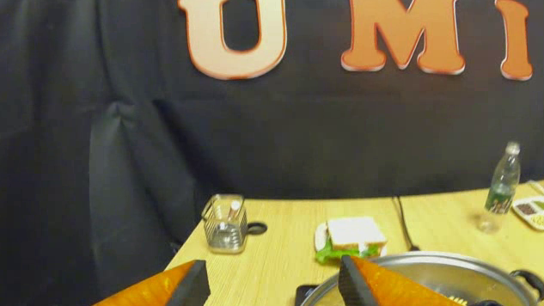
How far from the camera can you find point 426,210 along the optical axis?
56.6cm

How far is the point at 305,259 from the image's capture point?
0.440m

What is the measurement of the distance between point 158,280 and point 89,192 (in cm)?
66.5

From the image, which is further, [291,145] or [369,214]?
[291,145]

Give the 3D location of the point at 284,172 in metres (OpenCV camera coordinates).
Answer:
(0.033, 0.060, 0.739)

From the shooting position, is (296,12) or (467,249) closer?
(467,249)

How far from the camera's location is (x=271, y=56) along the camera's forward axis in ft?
2.151

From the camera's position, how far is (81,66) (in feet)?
1.958

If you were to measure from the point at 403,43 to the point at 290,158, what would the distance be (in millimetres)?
456

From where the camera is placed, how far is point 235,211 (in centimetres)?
46.5

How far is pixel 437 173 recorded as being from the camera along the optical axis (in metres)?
0.678

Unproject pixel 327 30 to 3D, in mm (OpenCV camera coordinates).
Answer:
(141, -344, 612)

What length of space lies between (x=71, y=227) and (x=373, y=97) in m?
0.854

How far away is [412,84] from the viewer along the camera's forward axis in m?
0.615

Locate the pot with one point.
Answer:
(474, 277)

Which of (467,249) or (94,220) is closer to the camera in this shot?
(467,249)

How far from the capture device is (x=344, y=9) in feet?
1.933

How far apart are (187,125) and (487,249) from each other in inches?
31.86
